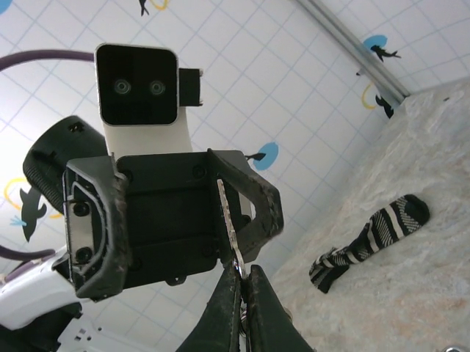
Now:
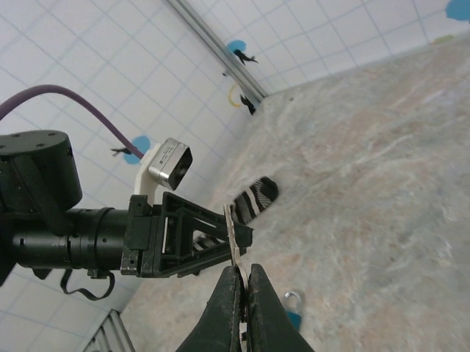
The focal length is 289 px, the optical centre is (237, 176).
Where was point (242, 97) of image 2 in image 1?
[377, 97]
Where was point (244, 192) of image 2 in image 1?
[383, 209]
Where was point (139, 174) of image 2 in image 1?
moved
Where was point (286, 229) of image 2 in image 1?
[442, 264]
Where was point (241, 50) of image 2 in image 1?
[380, 46]
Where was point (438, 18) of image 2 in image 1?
out of view
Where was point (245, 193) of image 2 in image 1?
[384, 210]
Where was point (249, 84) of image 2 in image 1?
[387, 83]
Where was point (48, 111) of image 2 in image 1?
[192, 122]
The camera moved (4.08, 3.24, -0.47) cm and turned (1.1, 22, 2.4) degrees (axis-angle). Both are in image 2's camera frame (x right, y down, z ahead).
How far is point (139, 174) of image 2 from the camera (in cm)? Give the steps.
In image 1: it moved, so can't triangulate
Depth by eye ≈ 26.8 cm
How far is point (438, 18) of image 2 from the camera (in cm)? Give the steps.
In image 1: out of view, so can't triangulate
Depth by eye ≈ 48.6 cm
